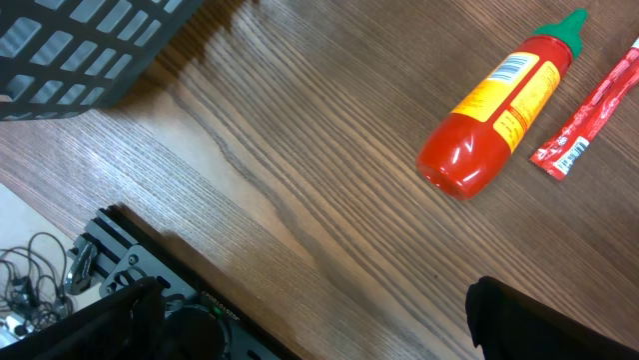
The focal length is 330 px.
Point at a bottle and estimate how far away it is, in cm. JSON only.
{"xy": [473, 141], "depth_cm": 24.9}
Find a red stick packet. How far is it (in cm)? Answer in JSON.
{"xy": [555, 156], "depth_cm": 28.9}
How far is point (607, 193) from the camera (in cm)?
30.0
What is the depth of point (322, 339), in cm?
33.0
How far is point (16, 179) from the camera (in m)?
0.332
